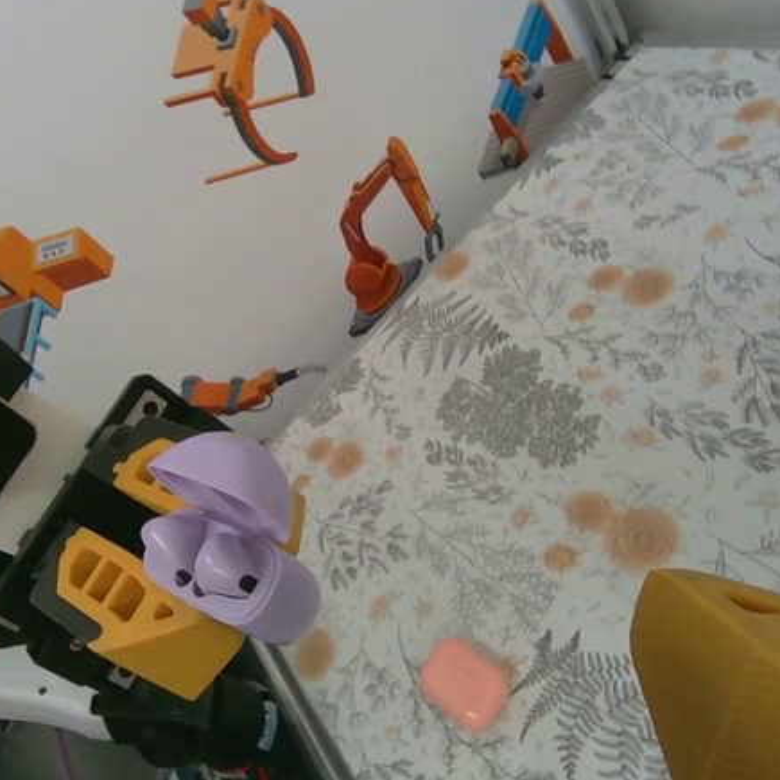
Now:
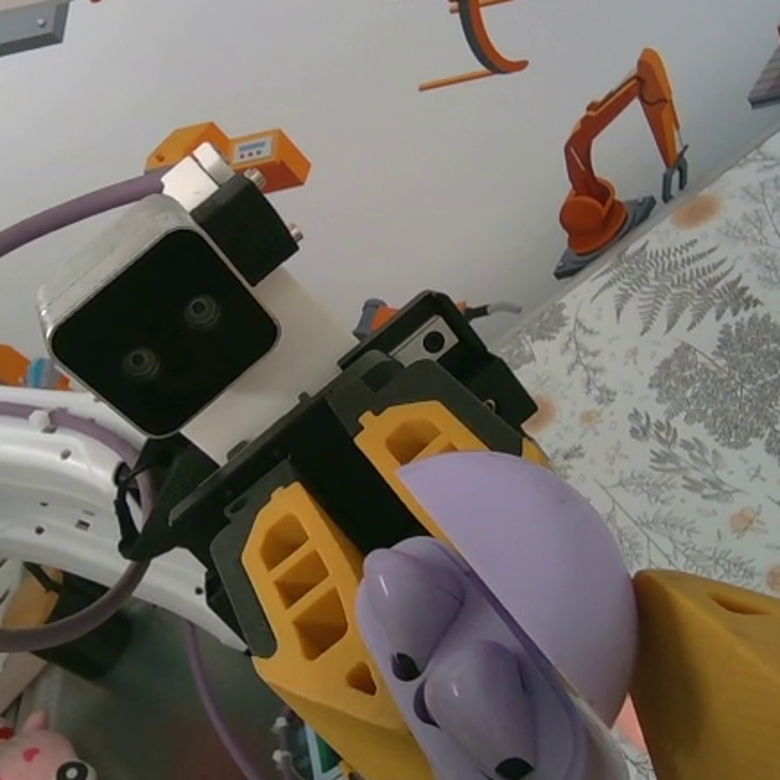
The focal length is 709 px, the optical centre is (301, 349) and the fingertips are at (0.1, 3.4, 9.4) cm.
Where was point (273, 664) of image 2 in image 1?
[102, 639]
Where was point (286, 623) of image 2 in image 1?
[103, 611]
